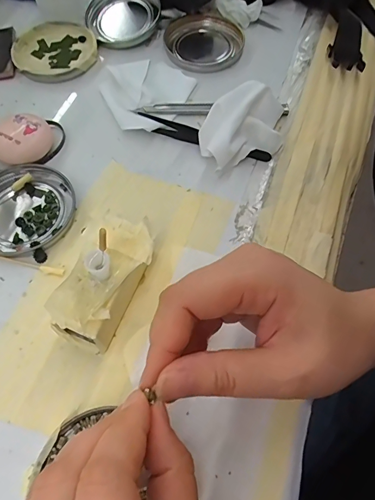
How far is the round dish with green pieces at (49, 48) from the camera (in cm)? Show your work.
Endpoints: (11, 53), (97, 53)
Real span: about 8.6 cm
Span in pixels = 97 - 11 = 86 px
Focal length: about 380 px
Distance = focal length * real span / span in pixels = 380 * 8.6 / 86 = 38.0 cm
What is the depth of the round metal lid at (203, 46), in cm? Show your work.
Endpoints: (163, 42), (244, 42)
Real span: about 8.0 cm
Span in pixels = 244 - 163 = 81 px
Distance = focal length * real span / span in pixels = 380 * 8.0 / 81 = 37.5 cm
